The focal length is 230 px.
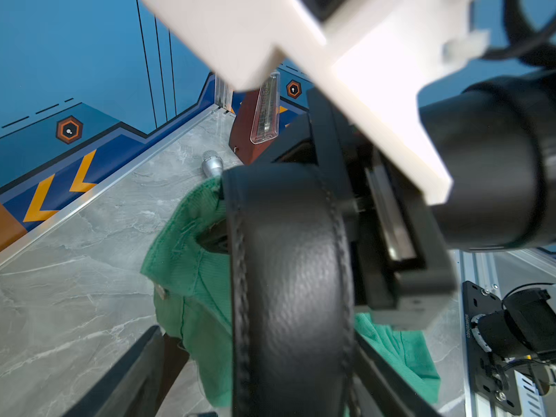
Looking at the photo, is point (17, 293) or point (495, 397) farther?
point (495, 397)

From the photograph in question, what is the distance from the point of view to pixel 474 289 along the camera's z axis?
53.9 cm

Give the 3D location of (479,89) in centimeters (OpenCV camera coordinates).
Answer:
(7.8, -4.4, 10.0)

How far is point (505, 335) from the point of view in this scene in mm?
433

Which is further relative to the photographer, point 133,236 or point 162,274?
point 133,236

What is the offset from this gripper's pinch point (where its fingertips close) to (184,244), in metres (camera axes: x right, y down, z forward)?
(-0.041, -0.030, 0.029)

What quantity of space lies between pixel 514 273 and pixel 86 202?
0.952 metres

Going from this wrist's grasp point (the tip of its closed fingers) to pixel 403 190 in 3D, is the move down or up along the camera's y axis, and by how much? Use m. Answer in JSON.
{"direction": "up", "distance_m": 0.054}

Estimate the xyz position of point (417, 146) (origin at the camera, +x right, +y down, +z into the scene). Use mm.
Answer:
(37, -16, 67)

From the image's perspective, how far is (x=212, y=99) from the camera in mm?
721

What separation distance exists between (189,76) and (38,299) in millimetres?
541

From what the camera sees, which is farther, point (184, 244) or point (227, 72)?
point (184, 244)

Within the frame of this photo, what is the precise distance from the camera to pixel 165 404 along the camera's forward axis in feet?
0.251

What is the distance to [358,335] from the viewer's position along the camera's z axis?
82 mm

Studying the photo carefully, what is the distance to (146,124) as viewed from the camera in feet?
1.707

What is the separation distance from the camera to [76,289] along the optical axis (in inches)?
12.83

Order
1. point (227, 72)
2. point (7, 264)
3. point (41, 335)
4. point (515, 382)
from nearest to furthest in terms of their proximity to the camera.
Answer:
1. point (227, 72)
2. point (41, 335)
3. point (7, 264)
4. point (515, 382)

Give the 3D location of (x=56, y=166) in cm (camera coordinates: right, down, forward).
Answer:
(-38.9, -6.9, 36.7)

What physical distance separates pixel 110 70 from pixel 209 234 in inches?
17.45

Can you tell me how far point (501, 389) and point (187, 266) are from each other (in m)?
0.564

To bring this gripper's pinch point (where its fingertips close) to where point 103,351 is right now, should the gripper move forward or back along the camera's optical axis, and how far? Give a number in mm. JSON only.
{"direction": "forward", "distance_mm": 201}

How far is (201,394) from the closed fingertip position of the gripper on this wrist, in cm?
29.3

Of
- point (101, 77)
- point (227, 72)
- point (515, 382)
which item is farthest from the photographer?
point (515, 382)

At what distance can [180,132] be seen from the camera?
0.590m

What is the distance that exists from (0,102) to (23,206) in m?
0.163

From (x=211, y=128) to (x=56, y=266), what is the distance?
45.2 centimetres

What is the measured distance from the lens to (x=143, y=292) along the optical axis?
0.352m
